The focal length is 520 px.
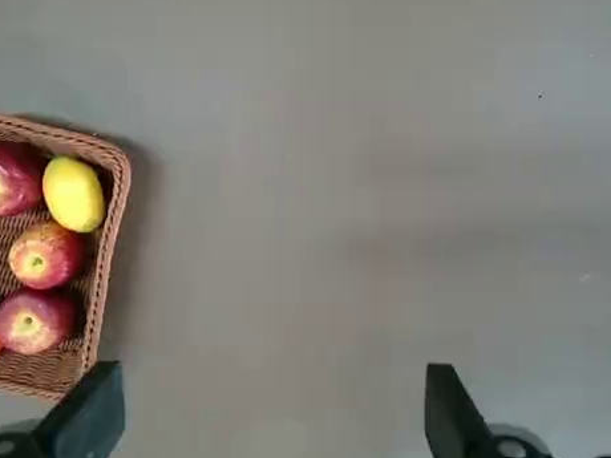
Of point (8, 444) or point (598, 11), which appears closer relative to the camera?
point (8, 444)

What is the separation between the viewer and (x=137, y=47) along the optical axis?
0.57 metres

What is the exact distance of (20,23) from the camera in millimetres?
561

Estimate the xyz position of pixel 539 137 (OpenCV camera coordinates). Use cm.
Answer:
(27.2, -10.7, 59.2)

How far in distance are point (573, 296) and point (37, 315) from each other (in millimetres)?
616

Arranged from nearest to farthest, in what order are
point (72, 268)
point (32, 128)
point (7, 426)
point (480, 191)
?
point (32, 128) < point (72, 268) < point (480, 191) < point (7, 426)

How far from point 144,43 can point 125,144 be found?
11.6 cm

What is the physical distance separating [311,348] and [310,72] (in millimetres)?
329

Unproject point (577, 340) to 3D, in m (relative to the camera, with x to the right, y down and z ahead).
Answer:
(0.334, 0.137, 0.638)

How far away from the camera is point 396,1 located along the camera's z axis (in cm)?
56.3

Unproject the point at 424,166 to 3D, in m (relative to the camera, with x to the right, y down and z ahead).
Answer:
(0.138, -0.073, 0.597)

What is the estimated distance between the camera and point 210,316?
24.74 inches

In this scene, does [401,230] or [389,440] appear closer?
[401,230]

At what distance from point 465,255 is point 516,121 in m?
0.17

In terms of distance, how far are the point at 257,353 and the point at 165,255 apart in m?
0.16

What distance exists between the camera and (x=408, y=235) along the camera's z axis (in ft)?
2.01

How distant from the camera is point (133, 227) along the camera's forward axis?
1.991ft

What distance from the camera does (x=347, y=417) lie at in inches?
25.76

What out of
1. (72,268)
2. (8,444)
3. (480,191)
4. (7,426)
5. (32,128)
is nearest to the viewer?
(8,444)

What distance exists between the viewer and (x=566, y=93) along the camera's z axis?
1.912 feet

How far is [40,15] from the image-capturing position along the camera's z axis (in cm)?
56.0

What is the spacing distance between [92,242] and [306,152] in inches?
10.45
